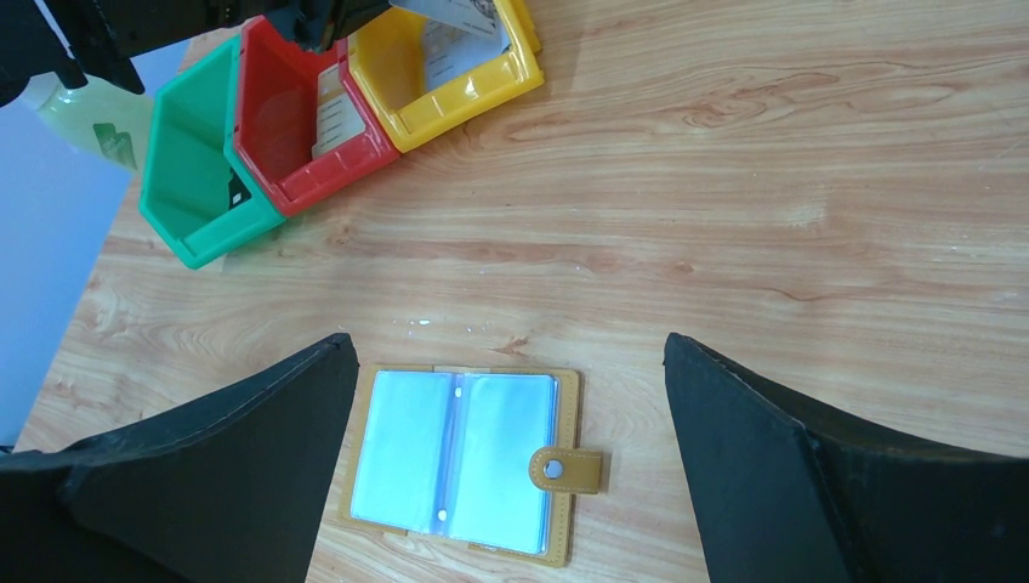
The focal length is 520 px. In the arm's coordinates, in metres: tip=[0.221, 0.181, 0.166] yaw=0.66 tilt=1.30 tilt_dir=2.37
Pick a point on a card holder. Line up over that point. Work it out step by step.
Card holder: pixel (470, 468)
Going straight down, the gripper lands at: (634, 420)
Gap right in the image: about -0.097 m
Gap up in the image: about -0.021 m
Image right, in the arm's axes = (cos(yaw), sin(yaw)) = (cos(0.66), sin(0.66)) = (0.790, 0.613)
Image up, in the arm's axes = (-sin(yaw), cos(yaw)) = (-0.613, 0.790)
Move = gap right * image right + gap up * image up = -0.097 * (0.790, 0.613) + (-0.021) * (-0.613, 0.790) = (-0.064, -0.076) m
Target = tip + move = (0.221, 0.181) + (-0.064, -0.076) = (0.157, 0.105) m
Length of the move = sqrt((-0.064)^2 + (-0.076)^2) = 0.099 m
Lined up to begin with (within 0.02 m)? 0.099 >= 0.02, so no
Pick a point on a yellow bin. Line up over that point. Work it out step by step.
Yellow bin: pixel (419, 114)
Going straight down, the gripper lands at: (634, 420)
Gap right in the image: about -0.123 m
Gap up in the image: about 0.217 m
Image right, in the arm's axes = (cos(yaw), sin(yaw)) = (cos(0.66), sin(0.66)) = (0.790, 0.613)
Image up, in the arm's axes = (-sin(yaw), cos(yaw)) = (-0.613, 0.790)
Move = gap right * image right + gap up * image up = -0.123 * (0.790, 0.613) + 0.217 * (-0.613, 0.790) = (-0.230, 0.096) m
Target = tip + move = (0.221, 0.181) + (-0.230, 0.096) = (-0.009, 0.277) m
Length of the move = sqrt((-0.230)^2 + 0.096^2) = 0.249 m
Lined up to begin with (within 0.02 m)? 0.249 >= 0.02, so no
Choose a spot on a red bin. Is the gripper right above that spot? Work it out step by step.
Red bin: pixel (297, 176)
Going straight down, the gripper lands at: (634, 420)
Gap right in the image: about -0.237 m
Gap up in the image: about 0.199 m
Image right, in the arm's axes = (cos(yaw), sin(yaw)) = (cos(0.66), sin(0.66)) = (0.790, 0.613)
Image up, in the arm's axes = (-sin(yaw), cos(yaw)) = (-0.613, 0.790)
Move = gap right * image right + gap up * image up = -0.237 * (0.790, 0.613) + 0.199 * (-0.613, 0.790) = (-0.309, 0.012) m
Target = tip + move = (0.221, 0.181) + (-0.309, 0.012) = (-0.088, 0.193) m
Length of the move = sqrt((-0.309)^2 + 0.012^2) = 0.309 m
Lined up (within 0.02 m)? 0.309 >= 0.02, so no
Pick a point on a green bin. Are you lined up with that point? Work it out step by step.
Green bin: pixel (202, 227)
Going straight down, the gripper lands at: (634, 420)
Gap right in the image: about -0.352 m
Gap up in the image: about 0.183 m
Image right, in the arm's axes = (cos(yaw), sin(yaw)) = (cos(0.66), sin(0.66)) = (0.790, 0.613)
Image up, in the arm's axes = (-sin(yaw), cos(yaw)) = (-0.613, 0.790)
Move = gap right * image right + gap up * image up = -0.352 * (0.790, 0.613) + 0.183 * (-0.613, 0.790) = (-0.390, -0.071) m
Target = tip + move = (0.221, 0.181) + (-0.390, -0.071) = (-0.169, 0.110) m
Length of the move = sqrt((-0.390)^2 + (-0.071)^2) = 0.396 m
Lined up (within 0.02 m)? 0.396 >= 0.02, so no
